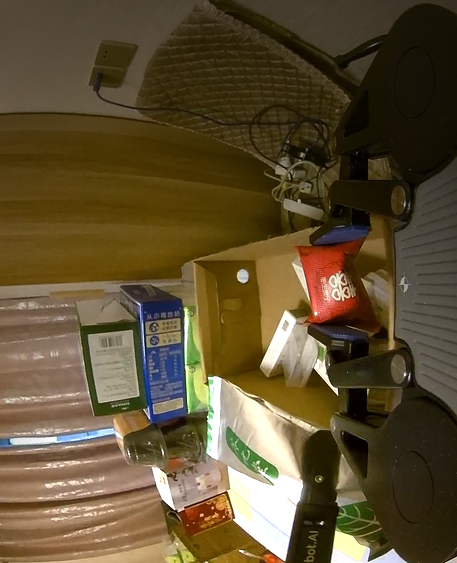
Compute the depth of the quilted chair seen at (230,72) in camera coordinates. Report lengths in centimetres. 51.8 centimeters.
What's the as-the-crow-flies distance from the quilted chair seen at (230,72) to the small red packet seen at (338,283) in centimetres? Straight line: 61.4 centimeters.
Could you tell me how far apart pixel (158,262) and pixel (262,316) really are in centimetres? ~38.7 centimeters
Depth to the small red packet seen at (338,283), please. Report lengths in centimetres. I'd estimate 11.9 centimeters.
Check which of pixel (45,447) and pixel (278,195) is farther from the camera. Probably pixel (45,447).
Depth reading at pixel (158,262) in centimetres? Estimated at 78.5 centimeters.
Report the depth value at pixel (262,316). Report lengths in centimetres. The camera is 52.1 centimeters from pixel (262,316).
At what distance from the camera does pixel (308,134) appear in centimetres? Roughly 73.1 centimeters from the viewpoint.
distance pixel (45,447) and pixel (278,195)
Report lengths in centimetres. Looks like 167.7 centimeters.
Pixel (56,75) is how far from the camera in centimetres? Somewhere near 48.0 centimeters.
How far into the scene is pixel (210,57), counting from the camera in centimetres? The depth is 47.3 centimeters.
